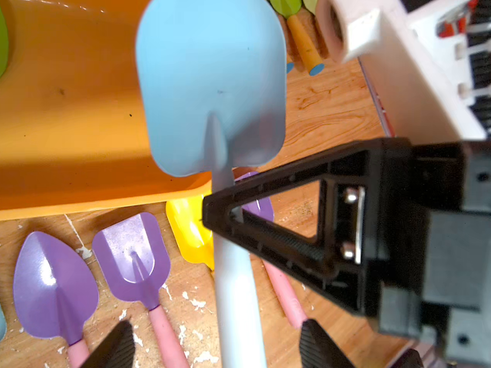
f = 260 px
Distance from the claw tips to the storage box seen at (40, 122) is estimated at 29.1 cm.
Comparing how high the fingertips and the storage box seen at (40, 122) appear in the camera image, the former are lower.
